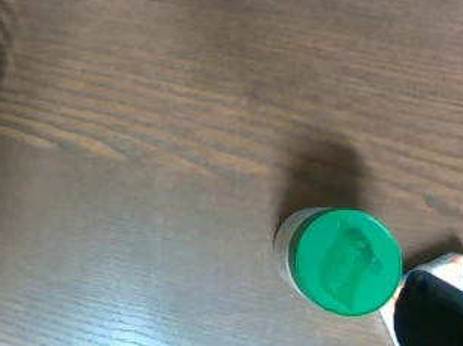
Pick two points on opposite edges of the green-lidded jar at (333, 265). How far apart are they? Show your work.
True span: about 6.4 cm
Opposite edges: (315, 303), (361, 211)
Apparent span = sqrt((361 - 315)^2 + (303 - 211)^2) = 103 px
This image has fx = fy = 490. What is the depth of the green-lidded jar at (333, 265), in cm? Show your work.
Distance = focal length * true span / apparent span = 490 * 6.4 / 103 = 30.4 cm
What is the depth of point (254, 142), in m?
0.399
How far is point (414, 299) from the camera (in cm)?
9.1
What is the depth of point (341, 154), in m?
0.392
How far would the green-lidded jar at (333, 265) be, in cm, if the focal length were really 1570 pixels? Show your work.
Distance = focal length * true span / apparent span = 1570 * 6.4 / 103 = 97.6 cm
